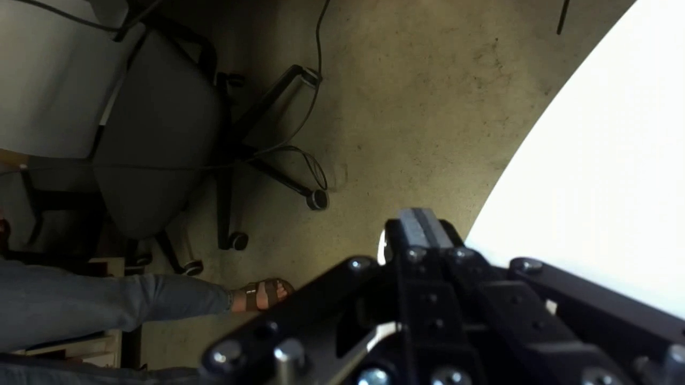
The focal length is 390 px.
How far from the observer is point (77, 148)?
1.395 meters

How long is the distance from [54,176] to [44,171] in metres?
0.031

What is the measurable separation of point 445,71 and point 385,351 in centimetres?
119.0

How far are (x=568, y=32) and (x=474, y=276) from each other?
109.2cm

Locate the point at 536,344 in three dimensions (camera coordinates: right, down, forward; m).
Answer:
(0.041, 0.032, 0.082)

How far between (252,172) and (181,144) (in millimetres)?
647

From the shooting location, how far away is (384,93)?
130.0 centimetres

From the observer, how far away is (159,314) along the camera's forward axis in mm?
1078

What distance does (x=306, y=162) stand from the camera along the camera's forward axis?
1.482 metres

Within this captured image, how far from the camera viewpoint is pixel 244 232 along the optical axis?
1.663m

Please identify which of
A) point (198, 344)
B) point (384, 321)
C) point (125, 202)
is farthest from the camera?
point (198, 344)

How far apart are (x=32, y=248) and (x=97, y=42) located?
671 millimetres

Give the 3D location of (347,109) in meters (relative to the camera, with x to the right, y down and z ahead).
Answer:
(0.021, -0.296, 1.390)

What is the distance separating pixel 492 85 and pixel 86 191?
1318 millimetres

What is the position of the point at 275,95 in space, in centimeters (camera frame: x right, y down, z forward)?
(-24.8, -36.1, 146.4)

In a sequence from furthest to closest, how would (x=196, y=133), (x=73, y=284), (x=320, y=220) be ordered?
(x=320, y=220) > (x=196, y=133) > (x=73, y=284)

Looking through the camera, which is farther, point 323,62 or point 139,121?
point 323,62

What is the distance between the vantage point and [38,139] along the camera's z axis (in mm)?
1294

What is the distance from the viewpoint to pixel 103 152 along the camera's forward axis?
1317 mm

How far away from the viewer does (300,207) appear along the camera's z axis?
1476 mm

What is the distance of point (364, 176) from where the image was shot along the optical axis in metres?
1.312

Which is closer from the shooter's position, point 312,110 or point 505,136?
point 505,136

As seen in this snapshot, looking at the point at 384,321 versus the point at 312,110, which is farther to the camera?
the point at 312,110
